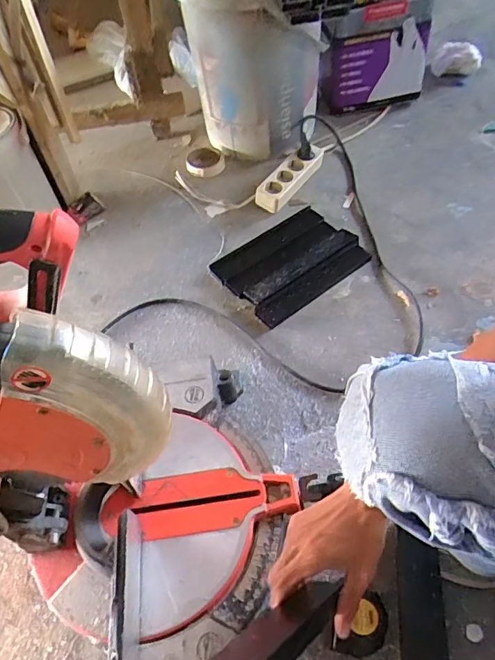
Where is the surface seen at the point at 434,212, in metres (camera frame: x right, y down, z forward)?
(0.363, -0.229, 0.935)

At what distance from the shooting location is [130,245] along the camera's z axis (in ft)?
3.206

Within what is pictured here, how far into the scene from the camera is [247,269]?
88.2 centimetres

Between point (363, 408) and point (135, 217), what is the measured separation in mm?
847

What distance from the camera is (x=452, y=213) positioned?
93.5 centimetres

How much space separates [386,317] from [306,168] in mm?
397

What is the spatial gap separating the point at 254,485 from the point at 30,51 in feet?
2.627

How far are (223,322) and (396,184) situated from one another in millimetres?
483

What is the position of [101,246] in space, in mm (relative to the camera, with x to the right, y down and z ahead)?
(-298, -169, 978)

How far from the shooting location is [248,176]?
1.081m

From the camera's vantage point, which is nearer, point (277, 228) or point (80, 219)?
point (277, 228)

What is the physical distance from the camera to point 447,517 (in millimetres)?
274

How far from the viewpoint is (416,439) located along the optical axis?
0.276 metres

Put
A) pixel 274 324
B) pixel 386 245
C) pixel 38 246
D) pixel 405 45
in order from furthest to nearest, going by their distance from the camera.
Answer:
1. pixel 405 45
2. pixel 386 245
3. pixel 274 324
4. pixel 38 246

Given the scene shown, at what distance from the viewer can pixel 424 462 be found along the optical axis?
0.273m

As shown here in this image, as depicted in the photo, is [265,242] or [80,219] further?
[80,219]

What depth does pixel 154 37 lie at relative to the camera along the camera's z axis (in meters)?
1.100

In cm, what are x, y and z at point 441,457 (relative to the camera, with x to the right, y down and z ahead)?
(11.0, 7.2, 27.2)

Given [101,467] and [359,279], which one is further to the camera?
[359,279]

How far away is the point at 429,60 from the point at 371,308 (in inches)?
26.98

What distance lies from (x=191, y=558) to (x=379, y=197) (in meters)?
0.782

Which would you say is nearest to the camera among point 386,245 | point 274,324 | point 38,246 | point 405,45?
point 38,246

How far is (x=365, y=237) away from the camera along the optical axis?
0.924 metres
